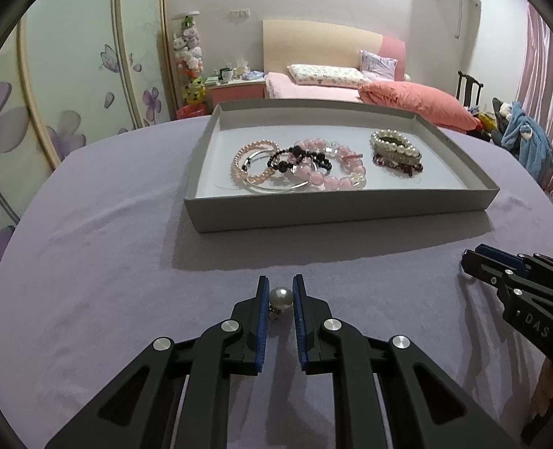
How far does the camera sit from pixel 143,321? 0.114 metres
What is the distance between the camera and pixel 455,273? 0.134 metres
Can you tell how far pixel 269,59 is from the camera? 1.610 metres
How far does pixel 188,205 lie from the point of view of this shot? 0.140 metres
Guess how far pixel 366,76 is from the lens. 1.577 metres
